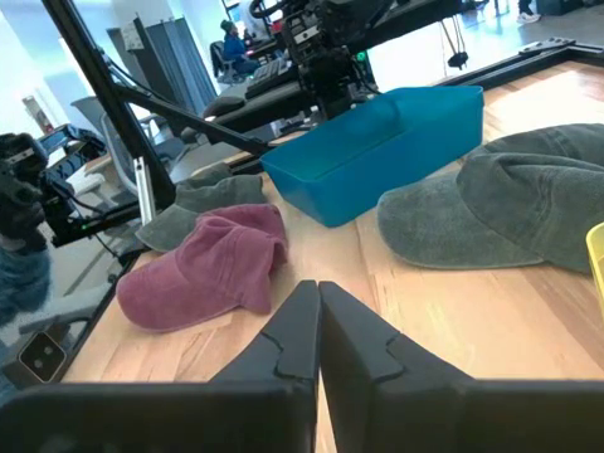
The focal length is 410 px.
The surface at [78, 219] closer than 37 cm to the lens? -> Nope.
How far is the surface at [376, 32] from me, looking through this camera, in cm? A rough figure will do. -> Approx. 97 cm.
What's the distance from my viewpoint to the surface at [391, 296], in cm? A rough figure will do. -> Approx. 34 cm.
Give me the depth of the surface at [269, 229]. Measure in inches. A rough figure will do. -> Approx. 19 in.
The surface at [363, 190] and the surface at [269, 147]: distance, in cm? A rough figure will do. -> Approx. 31 cm.
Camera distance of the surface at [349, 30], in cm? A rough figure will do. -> Approx. 51 cm.
